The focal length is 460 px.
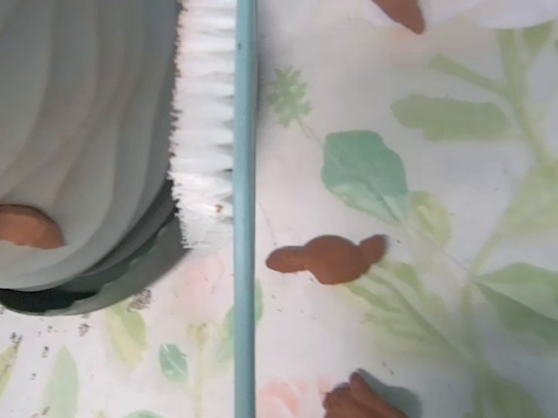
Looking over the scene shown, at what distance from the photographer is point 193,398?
0.654 feet

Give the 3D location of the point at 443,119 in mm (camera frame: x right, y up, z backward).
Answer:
(65, 33, -197)

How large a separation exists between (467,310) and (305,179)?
8.5cm

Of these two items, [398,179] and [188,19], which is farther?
[398,179]

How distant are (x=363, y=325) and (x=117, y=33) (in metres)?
0.145

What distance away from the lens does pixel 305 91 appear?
0.233m

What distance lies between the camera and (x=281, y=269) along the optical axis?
19.7cm

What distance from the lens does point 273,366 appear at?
0.620 ft

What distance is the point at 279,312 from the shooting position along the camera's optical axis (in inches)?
7.75

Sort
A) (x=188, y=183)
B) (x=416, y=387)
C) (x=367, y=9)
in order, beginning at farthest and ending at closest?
(x=367, y=9) → (x=416, y=387) → (x=188, y=183)

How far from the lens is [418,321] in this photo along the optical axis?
173mm

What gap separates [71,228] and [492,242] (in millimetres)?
169

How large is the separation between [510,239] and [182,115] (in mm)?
124

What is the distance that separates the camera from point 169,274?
0.231 metres

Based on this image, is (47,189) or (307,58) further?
(307,58)

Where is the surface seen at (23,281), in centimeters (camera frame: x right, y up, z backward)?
(-12.2, -3.2, -20.5)

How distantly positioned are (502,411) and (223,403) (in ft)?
0.343

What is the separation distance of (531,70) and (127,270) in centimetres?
19.4

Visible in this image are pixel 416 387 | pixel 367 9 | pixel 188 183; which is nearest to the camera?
pixel 188 183

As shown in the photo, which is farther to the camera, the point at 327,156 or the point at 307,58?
the point at 307,58

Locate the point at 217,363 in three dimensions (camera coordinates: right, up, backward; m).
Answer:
(-0.028, -0.065, -0.201)

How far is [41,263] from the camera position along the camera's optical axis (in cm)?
20.0

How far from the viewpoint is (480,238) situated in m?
0.175
